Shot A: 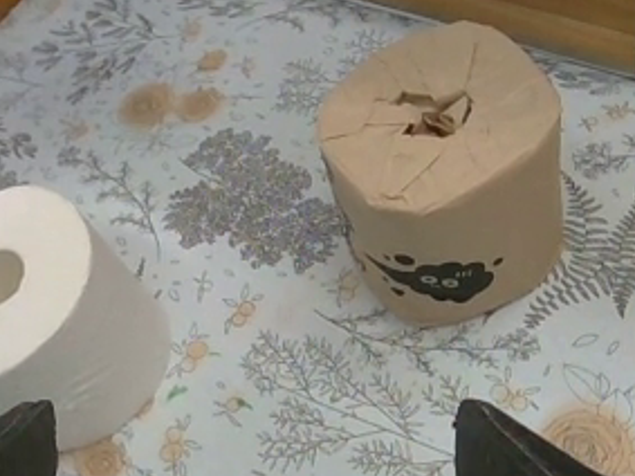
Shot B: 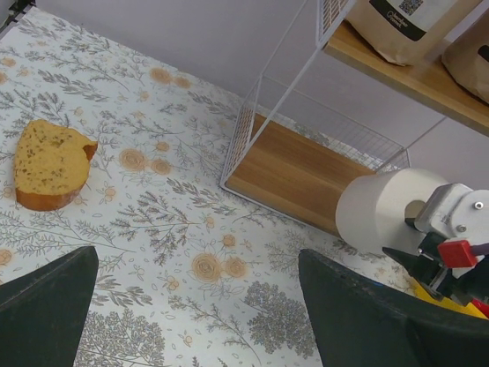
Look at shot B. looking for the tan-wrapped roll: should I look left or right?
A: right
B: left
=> A
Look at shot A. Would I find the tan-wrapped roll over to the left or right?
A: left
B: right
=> B
